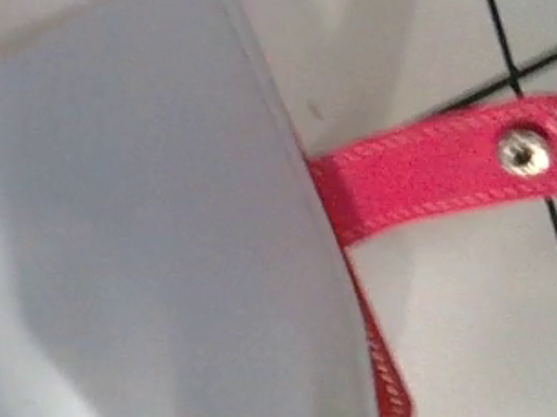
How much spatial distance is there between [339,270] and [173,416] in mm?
50

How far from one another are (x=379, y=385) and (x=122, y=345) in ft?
0.21

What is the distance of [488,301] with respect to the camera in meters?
0.20

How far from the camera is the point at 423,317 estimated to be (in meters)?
0.18

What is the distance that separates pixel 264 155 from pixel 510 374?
9.8 centimetres

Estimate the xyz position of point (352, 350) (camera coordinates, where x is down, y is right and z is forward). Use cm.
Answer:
(3.0, 1.5, 15.4)

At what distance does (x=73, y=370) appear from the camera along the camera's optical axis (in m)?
0.11

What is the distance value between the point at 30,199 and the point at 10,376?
2.9 centimetres

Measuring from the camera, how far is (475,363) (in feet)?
0.62

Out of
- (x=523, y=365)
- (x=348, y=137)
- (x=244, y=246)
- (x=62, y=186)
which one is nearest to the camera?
(x=62, y=186)

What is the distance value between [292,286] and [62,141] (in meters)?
0.05

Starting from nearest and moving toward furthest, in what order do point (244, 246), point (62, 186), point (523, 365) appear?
point (62, 186)
point (244, 246)
point (523, 365)

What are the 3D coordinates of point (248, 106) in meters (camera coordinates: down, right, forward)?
(-0.020, -0.006, 0.150)

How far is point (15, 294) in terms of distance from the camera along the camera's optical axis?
0.356 feet

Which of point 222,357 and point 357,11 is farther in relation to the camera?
point 357,11

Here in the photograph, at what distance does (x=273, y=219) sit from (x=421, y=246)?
0.165 ft

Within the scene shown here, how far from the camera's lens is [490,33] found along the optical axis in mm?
208

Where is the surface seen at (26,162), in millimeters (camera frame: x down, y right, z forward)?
(-8, -42, 117)

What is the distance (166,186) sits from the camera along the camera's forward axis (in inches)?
5.17

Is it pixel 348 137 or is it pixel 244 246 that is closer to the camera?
pixel 244 246

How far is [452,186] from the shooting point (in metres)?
0.15

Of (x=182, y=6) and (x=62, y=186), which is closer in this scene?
(x=62, y=186)

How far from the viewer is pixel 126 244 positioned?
0.401 ft
